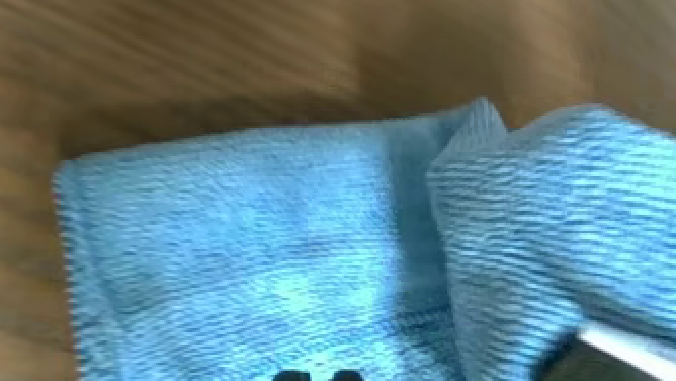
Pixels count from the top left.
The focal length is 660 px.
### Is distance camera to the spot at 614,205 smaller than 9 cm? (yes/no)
no

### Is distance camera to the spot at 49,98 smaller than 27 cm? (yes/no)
yes

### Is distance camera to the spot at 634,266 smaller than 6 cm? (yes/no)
no

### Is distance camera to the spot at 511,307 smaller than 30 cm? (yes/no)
yes

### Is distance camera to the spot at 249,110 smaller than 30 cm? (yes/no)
yes

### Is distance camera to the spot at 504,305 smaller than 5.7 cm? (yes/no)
no

